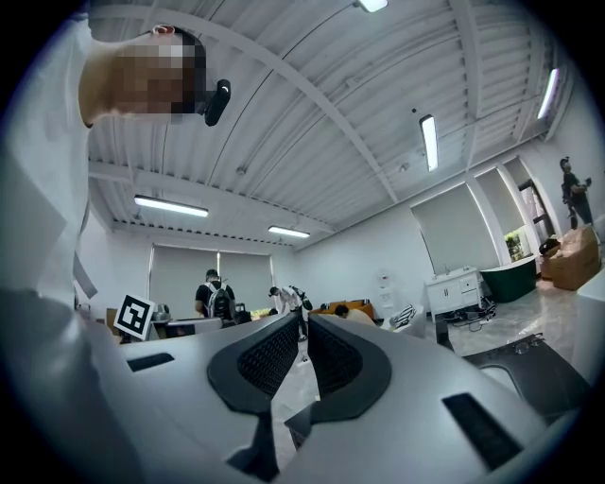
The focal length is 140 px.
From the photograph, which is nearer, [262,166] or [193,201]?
[262,166]

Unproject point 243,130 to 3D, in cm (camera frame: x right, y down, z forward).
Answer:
(-67.2, -123.6, 126.8)

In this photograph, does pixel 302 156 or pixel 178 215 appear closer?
pixel 302 156

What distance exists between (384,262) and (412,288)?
2.904 ft

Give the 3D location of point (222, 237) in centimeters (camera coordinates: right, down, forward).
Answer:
(-223.6, -14.3, 360.0)

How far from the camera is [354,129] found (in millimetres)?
1433

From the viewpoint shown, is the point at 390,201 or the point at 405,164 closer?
the point at 405,164

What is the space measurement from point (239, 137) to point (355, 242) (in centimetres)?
341.1

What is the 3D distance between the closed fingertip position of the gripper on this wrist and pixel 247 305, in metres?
4.313

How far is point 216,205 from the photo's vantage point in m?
2.364

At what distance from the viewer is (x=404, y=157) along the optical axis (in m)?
1.885

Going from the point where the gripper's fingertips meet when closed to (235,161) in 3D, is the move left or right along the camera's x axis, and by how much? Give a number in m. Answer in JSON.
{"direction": "left", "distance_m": 0.891}

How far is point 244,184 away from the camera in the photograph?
80.84 inches

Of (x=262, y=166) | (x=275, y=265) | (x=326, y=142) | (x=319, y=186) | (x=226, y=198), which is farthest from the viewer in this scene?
(x=275, y=265)

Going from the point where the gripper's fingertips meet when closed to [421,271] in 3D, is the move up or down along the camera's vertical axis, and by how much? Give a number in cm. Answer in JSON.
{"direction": "down", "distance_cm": 56.5}

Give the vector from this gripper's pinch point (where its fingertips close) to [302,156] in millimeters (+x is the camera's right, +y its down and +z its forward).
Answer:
(-26, -1222, 1653)

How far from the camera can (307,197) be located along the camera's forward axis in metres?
2.656

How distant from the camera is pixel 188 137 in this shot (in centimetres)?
111.7

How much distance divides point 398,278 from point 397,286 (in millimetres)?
196

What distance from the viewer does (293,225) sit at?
3686mm

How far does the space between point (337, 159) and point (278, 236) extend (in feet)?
9.337

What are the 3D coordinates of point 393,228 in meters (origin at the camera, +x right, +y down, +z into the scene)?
(2.128, -0.351, 3.086)

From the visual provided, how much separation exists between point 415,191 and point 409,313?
99.28 inches

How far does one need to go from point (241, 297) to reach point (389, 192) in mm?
4462

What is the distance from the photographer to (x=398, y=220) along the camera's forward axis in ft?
9.902

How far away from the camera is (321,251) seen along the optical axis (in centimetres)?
447.2

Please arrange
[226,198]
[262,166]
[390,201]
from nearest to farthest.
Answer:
1. [262,166]
2. [226,198]
3. [390,201]
